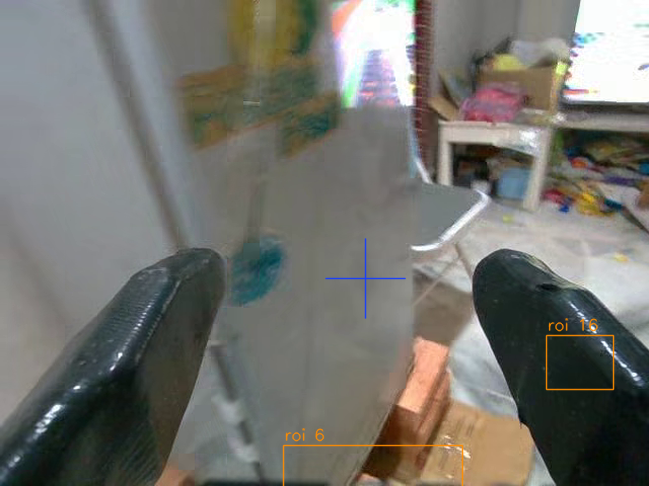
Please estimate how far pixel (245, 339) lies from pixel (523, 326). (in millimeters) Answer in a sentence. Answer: The direct distance between pixel (245, 339) and pixel (523, 326) works out to 346 mm.
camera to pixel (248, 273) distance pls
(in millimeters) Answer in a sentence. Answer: Relative to the camera, pixel (248, 273) sits at a depth of 379 mm.
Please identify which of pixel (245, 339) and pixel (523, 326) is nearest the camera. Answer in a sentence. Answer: When pixel (245, 339) and pixel (523, 326) are compared by distance to the camera, the closer is pixel (523, 326).
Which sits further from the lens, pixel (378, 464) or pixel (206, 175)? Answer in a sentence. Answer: Between pixel (378, 464) and pixel (206, 175), the one that lies farther from the camera is pixel (378, 464).
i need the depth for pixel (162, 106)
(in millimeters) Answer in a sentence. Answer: The distance from the camera to pixel (162, 106) is 279 mm.
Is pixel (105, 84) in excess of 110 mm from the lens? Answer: yes
